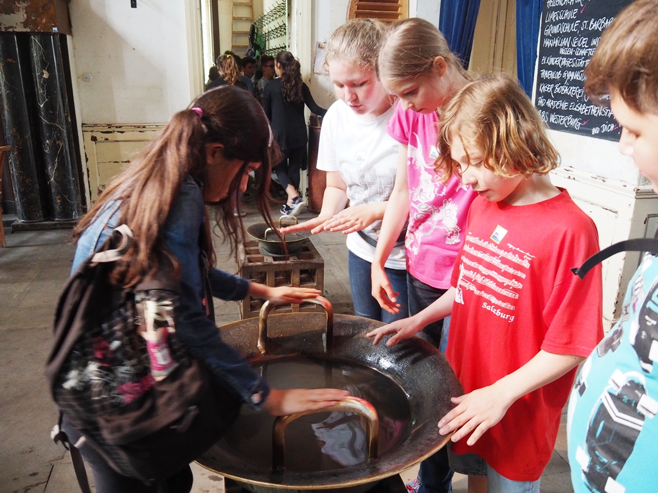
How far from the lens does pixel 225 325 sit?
1.35 m

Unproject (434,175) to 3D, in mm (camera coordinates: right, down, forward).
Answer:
(290, -195, 1400)

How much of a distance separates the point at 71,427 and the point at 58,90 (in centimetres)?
455

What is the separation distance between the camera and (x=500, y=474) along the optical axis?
1.16 m

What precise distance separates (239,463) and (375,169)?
41.8 inches

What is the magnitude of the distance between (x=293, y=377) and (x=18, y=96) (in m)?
4.69

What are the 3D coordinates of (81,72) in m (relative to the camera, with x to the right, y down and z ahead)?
(-2.50, -1.77, 5.16)

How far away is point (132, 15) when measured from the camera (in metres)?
5.11

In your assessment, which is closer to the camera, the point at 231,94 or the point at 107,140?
the point at 231,94

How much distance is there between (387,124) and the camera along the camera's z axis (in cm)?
158

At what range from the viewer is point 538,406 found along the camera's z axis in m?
1.11

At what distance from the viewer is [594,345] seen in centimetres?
96

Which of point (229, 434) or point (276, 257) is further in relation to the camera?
point (276, 257)

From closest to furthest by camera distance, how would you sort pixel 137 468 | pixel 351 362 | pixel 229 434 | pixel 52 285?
pixel 137 468 < pixel 229 434 < pixel 351 362 < pixel 52 285

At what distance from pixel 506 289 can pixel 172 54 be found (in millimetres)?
5089

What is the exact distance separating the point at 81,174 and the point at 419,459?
538cm

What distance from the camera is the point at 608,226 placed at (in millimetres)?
2742

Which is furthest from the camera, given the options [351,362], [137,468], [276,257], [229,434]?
[276,257]

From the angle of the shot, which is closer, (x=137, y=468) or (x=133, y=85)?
(x=137, y=468)

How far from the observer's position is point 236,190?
1.08 m

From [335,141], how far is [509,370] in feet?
3.39

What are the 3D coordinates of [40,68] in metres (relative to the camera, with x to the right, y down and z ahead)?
(-2.61, -1.62, 4.62)

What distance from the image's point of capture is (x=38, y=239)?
470 cm
